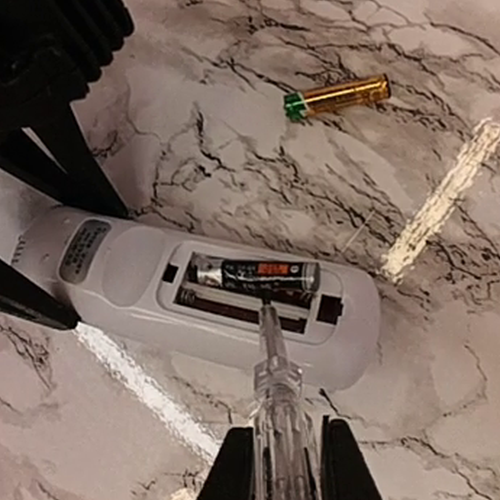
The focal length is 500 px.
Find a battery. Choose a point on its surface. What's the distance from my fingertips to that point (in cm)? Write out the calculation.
Where the fingertips would meet: pixel (283, 443), depth ≈ 9.4 cm
Battery: pixel (236, 276), depth ≈ 16.9 cm
Forward = object depth − fingertip depth = 16.9 − 9.4 = 7.5 cm
Right of the fingertips ≈ -1.4 cm
Down from the fingertips ≈ -2.3 cm
Distance = √(forward² + right² + down²) = √(7.5² + (-1.4)² + (-2.3)²) = 8.0 cm
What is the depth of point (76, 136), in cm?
17.2
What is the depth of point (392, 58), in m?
0.202
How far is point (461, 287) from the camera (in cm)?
17.8
